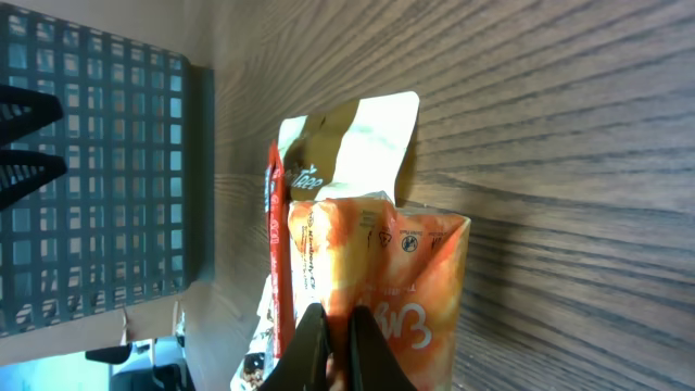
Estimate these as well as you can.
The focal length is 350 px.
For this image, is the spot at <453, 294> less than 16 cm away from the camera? Yes.
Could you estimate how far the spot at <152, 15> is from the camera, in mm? 752 mm.
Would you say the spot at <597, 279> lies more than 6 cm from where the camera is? Yes.
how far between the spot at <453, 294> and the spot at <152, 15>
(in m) 0.888 m.
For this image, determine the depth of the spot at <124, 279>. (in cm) 44.5 cm.
